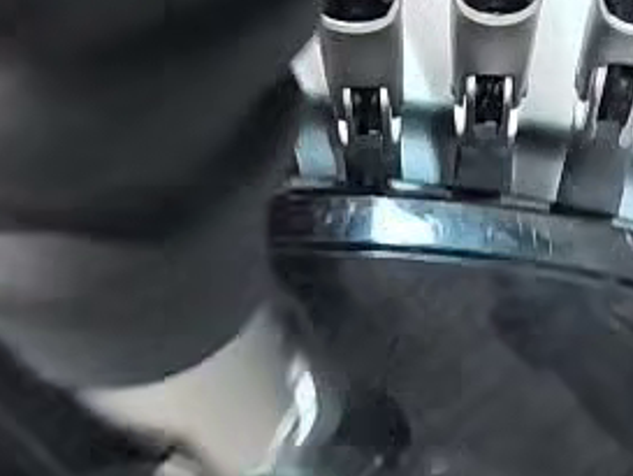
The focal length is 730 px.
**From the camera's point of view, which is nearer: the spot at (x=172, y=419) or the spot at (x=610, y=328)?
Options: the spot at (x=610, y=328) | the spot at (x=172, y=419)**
the spot at (x=172, y=419)

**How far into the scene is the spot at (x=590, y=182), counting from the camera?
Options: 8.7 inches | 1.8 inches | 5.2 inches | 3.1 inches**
5.2 inches

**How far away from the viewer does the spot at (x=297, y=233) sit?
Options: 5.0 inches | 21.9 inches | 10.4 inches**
5.0 inches

